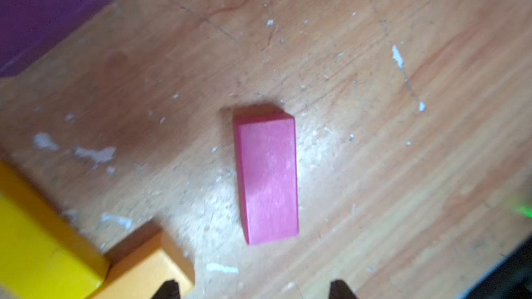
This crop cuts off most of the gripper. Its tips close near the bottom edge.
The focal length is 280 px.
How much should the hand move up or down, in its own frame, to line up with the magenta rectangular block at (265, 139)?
Up: 3.1 cm

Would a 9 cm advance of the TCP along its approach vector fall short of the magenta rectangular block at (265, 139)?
Nope

